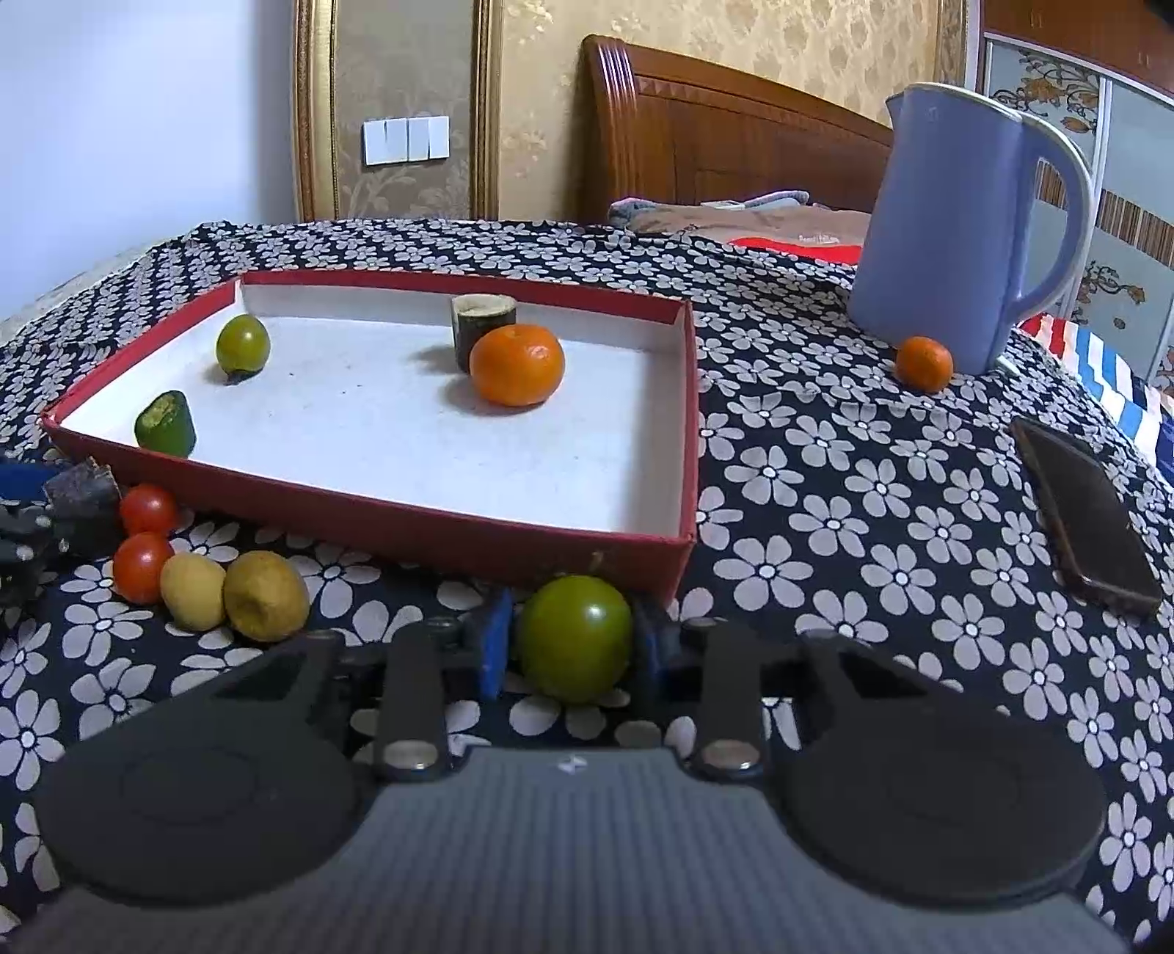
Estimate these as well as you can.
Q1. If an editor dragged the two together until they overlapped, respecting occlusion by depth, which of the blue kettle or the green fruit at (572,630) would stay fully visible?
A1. The green fruit

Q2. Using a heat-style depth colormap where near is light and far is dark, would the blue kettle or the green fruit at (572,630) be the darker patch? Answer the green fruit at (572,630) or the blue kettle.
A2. The blue kettle

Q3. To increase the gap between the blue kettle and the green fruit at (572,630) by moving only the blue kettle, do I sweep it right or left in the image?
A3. Right

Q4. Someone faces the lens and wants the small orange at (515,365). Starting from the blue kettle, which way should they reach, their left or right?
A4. Right

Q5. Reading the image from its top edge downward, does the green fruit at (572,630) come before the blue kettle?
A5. No

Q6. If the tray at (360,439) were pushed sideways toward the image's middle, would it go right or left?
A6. Right

